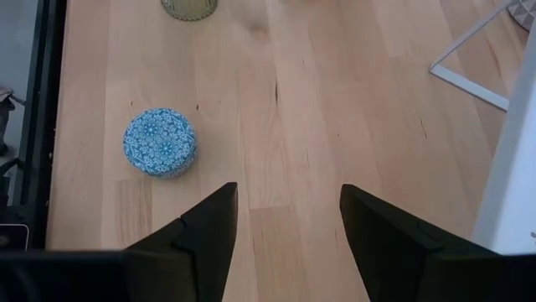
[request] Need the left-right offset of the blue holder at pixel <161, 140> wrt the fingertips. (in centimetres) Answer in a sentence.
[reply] Seen from the wrist camera, the blue holder at pixel <161, 140> is offset from the fingertips by 10.4 centimetres left.
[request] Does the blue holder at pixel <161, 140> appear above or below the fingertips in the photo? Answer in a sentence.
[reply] The blue holder at pixel <161, 140> appears above the fingertips in the photo.
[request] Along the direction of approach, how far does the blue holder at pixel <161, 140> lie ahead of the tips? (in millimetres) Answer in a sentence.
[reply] The remaining forward travel before the fingers are even with the blue holder at pixel <161, 140> is 132 millimetres.
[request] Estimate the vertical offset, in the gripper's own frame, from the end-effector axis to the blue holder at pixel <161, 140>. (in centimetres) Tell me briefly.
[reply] The gripper should go 2.1 centimetres down.
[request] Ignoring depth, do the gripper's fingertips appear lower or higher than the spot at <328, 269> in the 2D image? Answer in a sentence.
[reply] In the 2D image, the gripper's fingertips appear higher than the spot at <328, 269>.
